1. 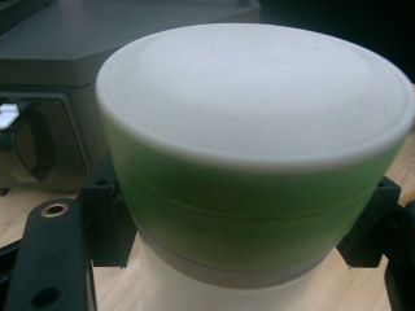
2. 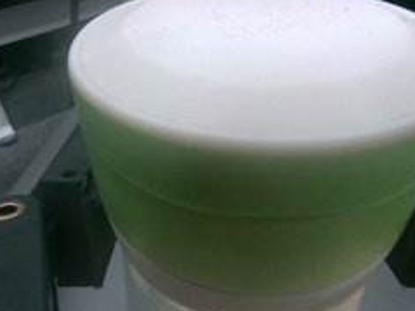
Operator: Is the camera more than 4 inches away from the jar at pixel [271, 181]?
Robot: No
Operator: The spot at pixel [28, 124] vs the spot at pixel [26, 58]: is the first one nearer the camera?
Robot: Yes
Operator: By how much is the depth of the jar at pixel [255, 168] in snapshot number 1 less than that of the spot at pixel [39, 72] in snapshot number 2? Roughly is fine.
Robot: 79 inches
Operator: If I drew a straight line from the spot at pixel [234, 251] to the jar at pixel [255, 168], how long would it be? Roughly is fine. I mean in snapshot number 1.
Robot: About 1 inch
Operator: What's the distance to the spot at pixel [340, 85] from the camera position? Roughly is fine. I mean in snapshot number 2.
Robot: About 2 inches
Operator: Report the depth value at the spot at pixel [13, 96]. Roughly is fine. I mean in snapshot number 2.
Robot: About 75 inches
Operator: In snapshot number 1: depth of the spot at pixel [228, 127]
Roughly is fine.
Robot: About 2 inches
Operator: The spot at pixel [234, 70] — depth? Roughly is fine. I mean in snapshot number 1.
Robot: About 3 inches
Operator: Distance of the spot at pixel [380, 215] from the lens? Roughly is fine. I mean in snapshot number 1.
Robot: About 3 inches
